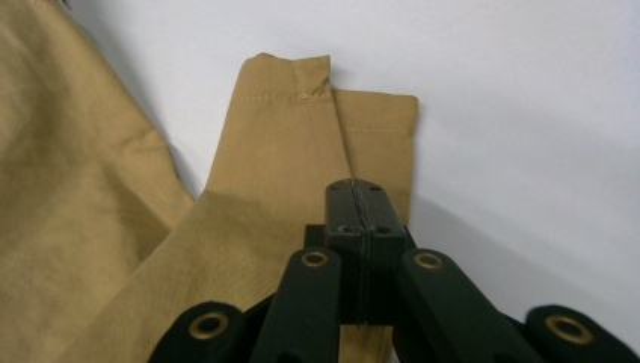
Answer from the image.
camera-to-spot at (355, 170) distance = 12.7 centimeters
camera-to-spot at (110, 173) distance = 14.7 centimeters
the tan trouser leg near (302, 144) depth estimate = 13.0 centimeters
